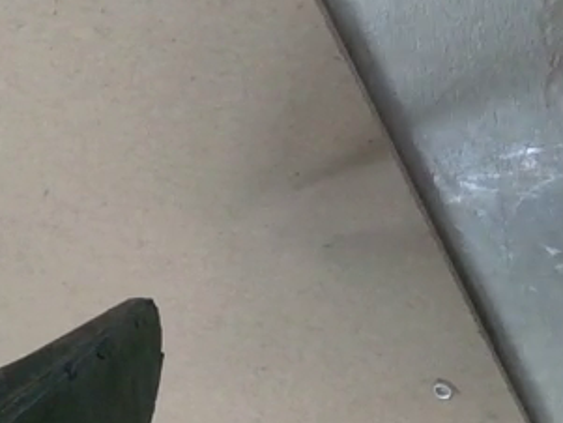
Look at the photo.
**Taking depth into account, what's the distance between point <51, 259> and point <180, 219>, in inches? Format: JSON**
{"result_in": 2.0}

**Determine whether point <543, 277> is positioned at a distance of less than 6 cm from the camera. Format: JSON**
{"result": false}

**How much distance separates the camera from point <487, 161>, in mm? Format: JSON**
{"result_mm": 143}

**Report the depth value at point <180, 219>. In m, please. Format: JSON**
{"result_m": 0.189}

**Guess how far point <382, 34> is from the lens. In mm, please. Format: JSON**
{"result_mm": 140}

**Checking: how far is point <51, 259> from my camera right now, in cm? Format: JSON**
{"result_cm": 22.2}

